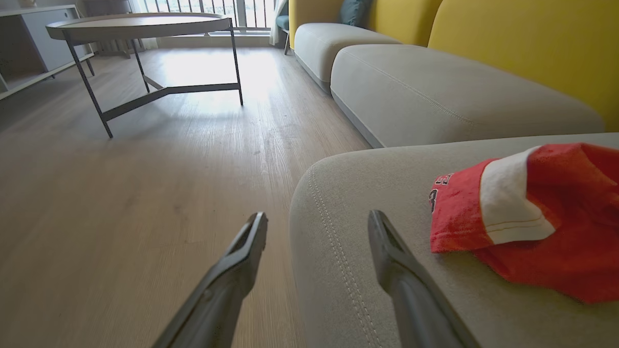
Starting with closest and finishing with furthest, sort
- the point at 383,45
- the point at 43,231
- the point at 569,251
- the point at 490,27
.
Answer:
the point at 569,251
the point at 43,231
the point at 490,27
the point at 383,45

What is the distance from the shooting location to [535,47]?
2.787 feet

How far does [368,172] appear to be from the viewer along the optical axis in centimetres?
35.9

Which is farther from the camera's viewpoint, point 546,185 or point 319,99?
point 319,99

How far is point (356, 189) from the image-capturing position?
13.08 inches

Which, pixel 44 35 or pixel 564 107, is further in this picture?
pixel 44 35

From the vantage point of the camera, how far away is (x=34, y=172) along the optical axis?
95.5 centimetres

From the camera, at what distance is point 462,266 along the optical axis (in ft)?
0.73

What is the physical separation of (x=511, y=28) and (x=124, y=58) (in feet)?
10.27

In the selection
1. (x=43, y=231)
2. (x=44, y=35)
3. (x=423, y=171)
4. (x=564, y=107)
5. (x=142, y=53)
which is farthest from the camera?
(x=142, y=53)

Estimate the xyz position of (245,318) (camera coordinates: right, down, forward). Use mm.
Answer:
(-135, 306, 528)

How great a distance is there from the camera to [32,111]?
142.3cm

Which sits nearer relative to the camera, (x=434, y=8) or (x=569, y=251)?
(x=569, y=251)

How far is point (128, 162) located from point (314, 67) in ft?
4.05

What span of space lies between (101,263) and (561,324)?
86.8cm

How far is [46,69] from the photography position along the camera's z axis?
1.49m

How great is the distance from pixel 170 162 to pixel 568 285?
1.14 meters

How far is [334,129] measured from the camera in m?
1.26

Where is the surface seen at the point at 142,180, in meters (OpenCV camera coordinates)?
(-0.605, 0.024, 0.918)

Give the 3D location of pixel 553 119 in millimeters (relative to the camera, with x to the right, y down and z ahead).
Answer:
(585, -132, 574)

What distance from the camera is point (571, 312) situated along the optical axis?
183mm

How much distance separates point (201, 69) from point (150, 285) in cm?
200.1

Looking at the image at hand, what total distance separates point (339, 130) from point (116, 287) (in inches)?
40.17
